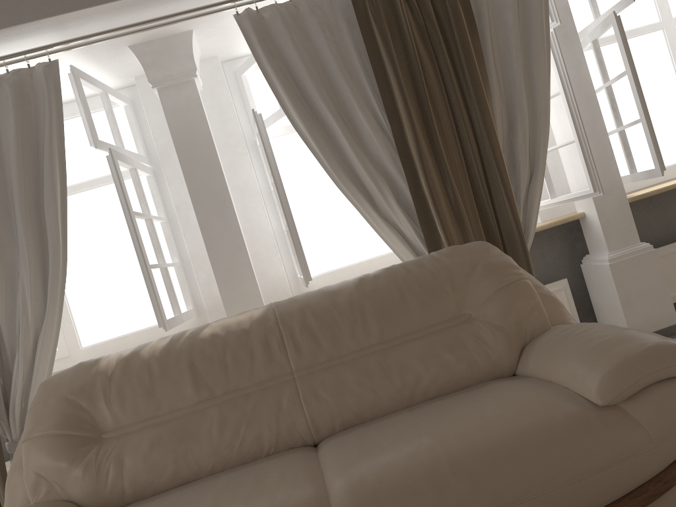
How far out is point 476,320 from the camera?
78.5 inches

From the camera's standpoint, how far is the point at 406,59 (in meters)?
2.75

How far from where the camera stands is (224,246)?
305 cm

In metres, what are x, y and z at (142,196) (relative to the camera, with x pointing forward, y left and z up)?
(3.12, 1.04, 0.30)

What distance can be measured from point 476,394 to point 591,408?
1.22 feet

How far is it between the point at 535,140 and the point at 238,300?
5.59 ft

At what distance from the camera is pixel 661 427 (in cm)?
143

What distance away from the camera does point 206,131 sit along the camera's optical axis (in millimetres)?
3049

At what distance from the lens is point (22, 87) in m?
2.61

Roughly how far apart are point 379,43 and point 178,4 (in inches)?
36.9

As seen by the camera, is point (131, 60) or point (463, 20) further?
point (131, 60)

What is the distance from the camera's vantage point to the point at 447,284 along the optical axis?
206 centimetres

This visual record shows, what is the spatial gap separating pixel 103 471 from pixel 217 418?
1.21ft

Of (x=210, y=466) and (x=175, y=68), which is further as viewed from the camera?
(x=175, y=68)

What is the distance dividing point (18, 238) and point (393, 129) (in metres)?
1.75

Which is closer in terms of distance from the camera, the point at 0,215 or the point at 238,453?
the point at 238,453

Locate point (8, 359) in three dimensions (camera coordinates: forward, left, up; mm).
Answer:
(2617, 1471, -474)

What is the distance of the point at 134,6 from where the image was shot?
8.47 ft

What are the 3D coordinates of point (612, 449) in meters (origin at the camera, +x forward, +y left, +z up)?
(1.41, -0.66, -0.47)

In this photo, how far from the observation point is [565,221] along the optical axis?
11.1 feet

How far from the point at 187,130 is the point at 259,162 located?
60cm

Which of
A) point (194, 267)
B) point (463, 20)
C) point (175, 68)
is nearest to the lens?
point (463, 20)

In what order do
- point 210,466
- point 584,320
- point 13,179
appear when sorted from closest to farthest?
point 210,466 → point 13,179 → point 584,320
